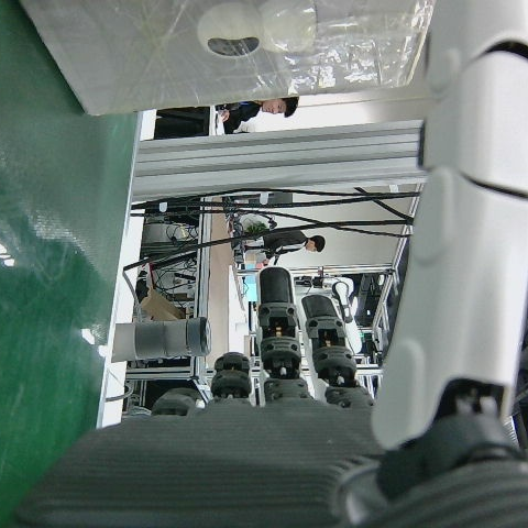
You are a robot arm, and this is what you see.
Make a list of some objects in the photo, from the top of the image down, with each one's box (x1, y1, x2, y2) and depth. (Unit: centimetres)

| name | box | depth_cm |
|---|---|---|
| white plastic-wrapped box | [22, 0, 435, 114] | 21.8 |
| grey cylinder | [112, 317, 210, 362] | 93.3 |

